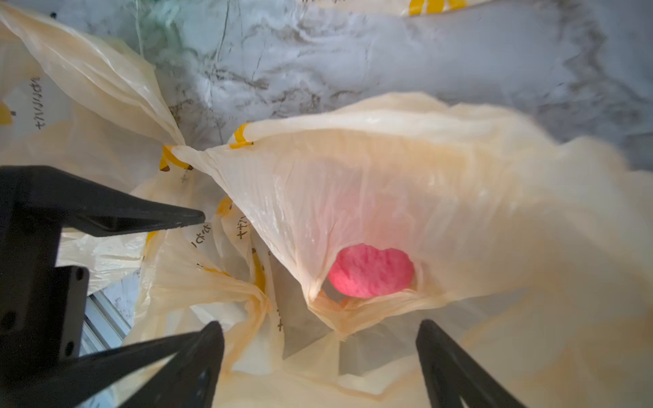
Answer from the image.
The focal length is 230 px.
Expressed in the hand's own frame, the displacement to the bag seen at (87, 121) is eleven inches to the left, two inches up and nine inches forward.
